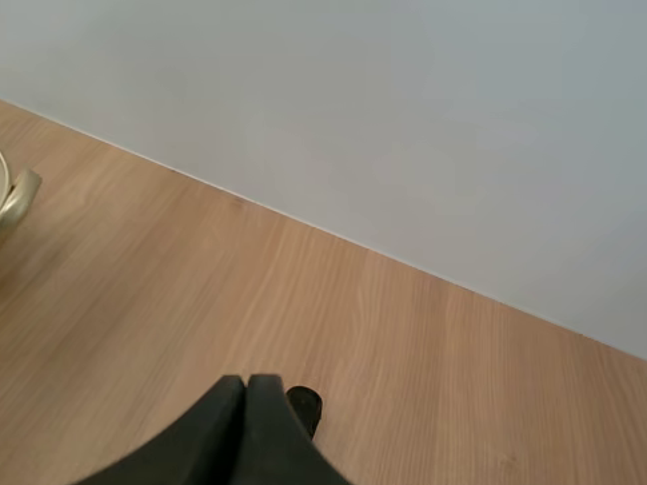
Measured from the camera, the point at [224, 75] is 41.6 centimeters away.
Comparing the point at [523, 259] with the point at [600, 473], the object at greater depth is the point at [523, 259].
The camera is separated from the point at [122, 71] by 43.5 centimeters.
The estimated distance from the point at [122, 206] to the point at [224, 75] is 14.0 centimeters.
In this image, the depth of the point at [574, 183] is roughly 40.5 centimeters.
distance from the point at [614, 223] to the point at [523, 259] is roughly 7.6 centimeters
